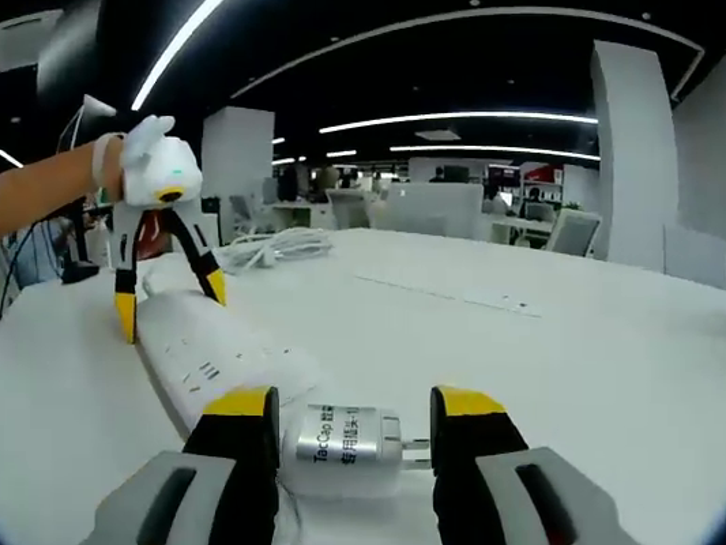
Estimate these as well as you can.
[request] Figure out whether point (x=594, y=236) or point (x=177, y=315) is nearer the camera.
[reply] Point (x=177, y=315) is closer to the camera.
[request] Along the viewing direction, how far away is point (x=240, y=282)?
[reply] Point (x=240, y=282) sits about 0.41 meters away.
[request] I'd like the distance from the camera to point (x=540, y=141).
[reply] 3.91 meters or so.
[request] Which one is closer to the lens, point (x=241, y=232) or point (x=349, y=158), in this image?
[reply] That's point (x=241, y=232).
